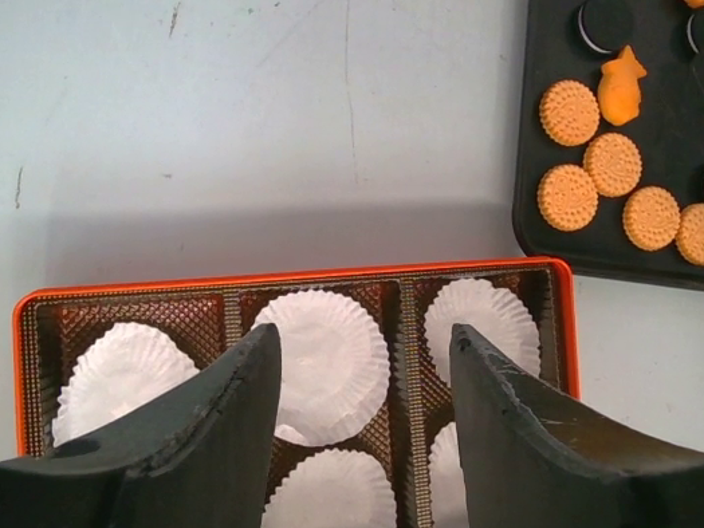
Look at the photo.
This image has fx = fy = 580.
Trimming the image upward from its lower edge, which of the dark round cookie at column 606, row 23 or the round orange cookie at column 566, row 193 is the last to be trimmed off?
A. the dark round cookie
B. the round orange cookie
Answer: A
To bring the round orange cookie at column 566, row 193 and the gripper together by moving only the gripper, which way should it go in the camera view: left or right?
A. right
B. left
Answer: A
